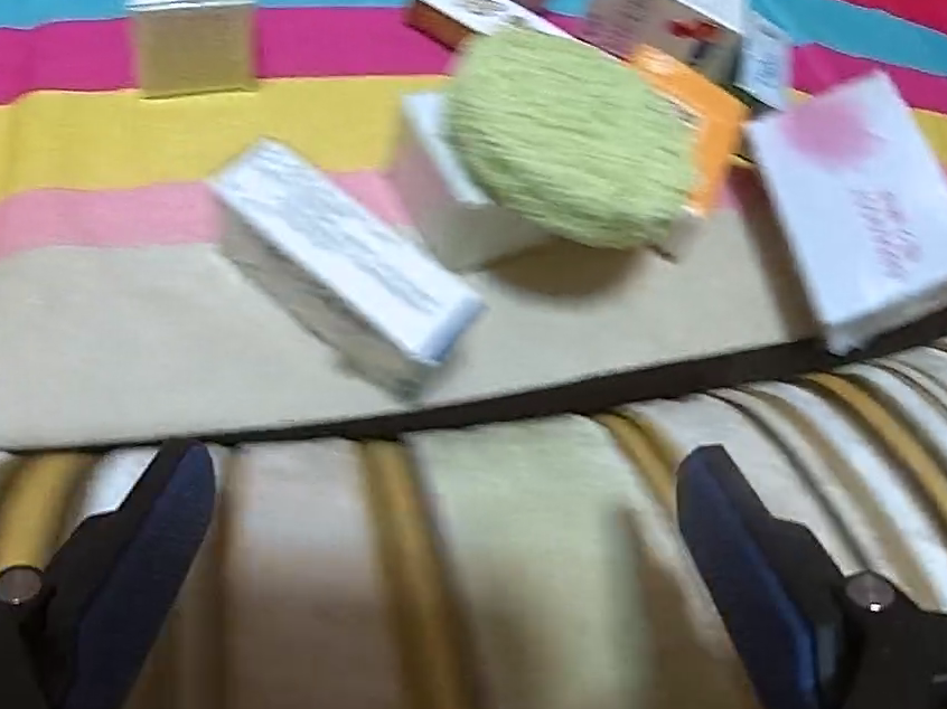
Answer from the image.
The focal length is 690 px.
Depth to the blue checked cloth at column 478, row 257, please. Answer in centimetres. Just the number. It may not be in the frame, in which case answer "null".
null
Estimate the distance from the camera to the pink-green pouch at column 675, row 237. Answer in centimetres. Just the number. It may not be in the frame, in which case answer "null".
null
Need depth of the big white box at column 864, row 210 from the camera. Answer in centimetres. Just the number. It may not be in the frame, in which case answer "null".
21.1
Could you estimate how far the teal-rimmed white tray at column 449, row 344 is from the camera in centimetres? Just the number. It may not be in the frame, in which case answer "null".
null
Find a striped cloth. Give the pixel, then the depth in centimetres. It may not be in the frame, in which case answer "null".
column 13, row 280, 17.3 cm
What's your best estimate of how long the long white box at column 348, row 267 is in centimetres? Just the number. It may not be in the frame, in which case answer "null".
7.6
